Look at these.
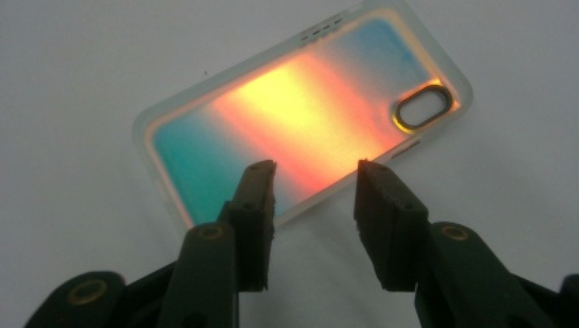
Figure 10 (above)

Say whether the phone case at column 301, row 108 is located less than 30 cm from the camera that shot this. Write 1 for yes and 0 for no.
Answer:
1
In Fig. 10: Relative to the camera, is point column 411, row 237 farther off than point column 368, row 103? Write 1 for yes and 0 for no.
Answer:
0
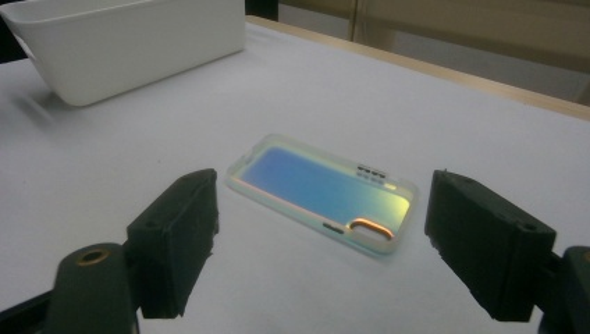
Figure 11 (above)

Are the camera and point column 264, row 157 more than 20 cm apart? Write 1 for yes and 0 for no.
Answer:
1
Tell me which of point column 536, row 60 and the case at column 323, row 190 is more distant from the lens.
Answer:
Point column 536, row 60.
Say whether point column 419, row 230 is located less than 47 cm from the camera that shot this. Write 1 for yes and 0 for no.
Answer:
1
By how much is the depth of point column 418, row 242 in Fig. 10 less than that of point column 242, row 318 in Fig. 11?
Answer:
10.0 cm.
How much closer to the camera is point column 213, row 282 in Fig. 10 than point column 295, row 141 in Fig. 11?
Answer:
24.1 cm.
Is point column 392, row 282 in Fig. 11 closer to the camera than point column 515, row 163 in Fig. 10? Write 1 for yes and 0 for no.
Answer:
0
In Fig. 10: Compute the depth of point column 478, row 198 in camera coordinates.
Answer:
14.3 cm.
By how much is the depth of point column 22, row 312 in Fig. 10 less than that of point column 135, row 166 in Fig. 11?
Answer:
14.2 cm.
